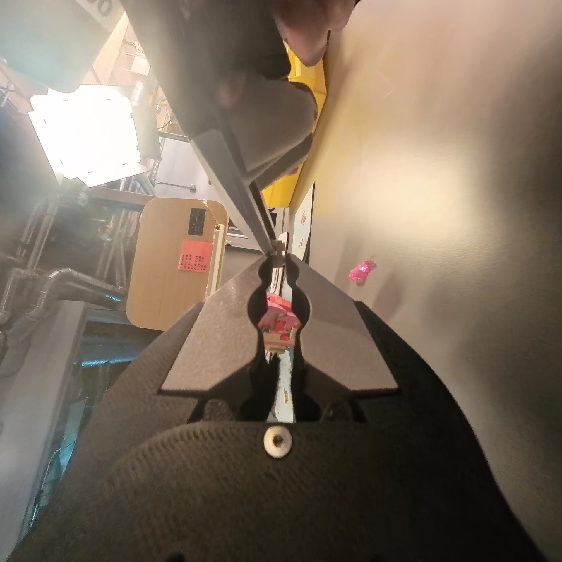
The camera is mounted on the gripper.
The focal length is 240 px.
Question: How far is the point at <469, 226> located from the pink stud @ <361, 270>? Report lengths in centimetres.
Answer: roughly 8 centimetres

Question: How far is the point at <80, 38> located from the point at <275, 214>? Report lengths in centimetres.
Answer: roughly 309 centimetres

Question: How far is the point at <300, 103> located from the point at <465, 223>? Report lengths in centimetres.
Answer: roughly 9 centimetres

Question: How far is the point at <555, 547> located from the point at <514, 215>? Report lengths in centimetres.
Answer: roughly 10 centimetres

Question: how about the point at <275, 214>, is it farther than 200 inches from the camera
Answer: no

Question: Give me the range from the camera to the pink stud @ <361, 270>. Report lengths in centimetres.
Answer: roughly 18 centimetres

